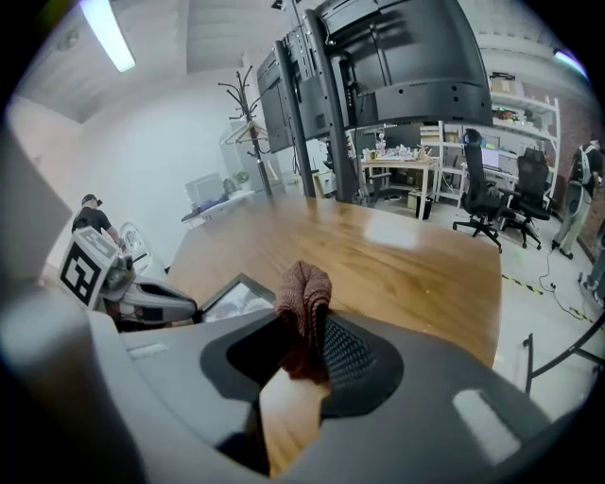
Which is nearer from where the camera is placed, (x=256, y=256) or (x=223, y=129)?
(x=256, y=256)

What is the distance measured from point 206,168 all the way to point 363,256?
226.6 cm

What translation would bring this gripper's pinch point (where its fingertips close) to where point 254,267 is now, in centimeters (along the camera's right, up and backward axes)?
(-9.1, 0.2, -16.4)

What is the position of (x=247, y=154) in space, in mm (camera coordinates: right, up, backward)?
(-631, 957, -1369)

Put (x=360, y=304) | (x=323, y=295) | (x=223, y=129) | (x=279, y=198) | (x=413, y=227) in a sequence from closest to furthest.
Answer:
(x=323, y=295) < (x=360, y=304) < (x=413, y=227) < (x=279, y=198) < (x=223, y=129)

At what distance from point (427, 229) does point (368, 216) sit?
0.146 meters

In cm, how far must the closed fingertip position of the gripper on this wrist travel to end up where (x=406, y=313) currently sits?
13.3

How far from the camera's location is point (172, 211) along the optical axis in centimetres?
153.2

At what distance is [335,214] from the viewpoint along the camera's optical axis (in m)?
0.405

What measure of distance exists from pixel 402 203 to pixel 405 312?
264.3 centimetres

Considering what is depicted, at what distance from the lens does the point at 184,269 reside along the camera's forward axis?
314mm

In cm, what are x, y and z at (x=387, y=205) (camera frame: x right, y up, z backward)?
(139.6, 59.9, -216.7)

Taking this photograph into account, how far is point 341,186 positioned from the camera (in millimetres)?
476

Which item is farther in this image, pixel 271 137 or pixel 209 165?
pixel 209 165

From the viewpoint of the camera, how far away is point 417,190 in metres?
1.797

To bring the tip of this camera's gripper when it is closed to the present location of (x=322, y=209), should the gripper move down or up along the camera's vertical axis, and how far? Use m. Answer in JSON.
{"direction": "up", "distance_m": 0.157}

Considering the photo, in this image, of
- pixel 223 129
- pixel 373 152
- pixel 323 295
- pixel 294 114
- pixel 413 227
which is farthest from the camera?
pixel 373 152

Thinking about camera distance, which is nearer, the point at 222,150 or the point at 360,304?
the point at 360,304

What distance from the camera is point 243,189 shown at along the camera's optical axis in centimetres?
116.2

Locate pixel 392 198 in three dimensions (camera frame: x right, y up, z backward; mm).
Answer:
(1665, 793, -2372)

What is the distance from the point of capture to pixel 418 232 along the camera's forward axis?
251mm

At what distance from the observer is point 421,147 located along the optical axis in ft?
4.940

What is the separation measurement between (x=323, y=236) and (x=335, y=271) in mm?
112

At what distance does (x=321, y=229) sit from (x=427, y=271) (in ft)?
0.771

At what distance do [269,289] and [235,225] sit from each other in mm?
402

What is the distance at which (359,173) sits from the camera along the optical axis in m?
1.221

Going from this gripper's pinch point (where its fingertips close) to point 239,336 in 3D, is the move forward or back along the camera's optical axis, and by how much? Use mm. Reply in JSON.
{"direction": "back", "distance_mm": 45}
